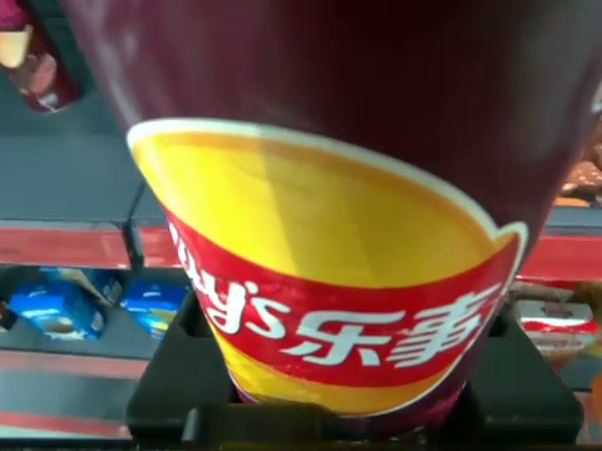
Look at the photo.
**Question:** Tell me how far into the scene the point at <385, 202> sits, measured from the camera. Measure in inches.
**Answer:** 1.8 inches

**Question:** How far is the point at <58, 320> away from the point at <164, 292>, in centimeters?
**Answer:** 20.7 centimeters

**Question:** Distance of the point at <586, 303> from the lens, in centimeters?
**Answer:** 56.0 centimeters

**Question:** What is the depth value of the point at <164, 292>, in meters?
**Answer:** 0.657 meters

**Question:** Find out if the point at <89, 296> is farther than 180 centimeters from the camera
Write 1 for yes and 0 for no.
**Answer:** 0

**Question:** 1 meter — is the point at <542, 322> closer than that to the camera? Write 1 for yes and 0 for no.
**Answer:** 1

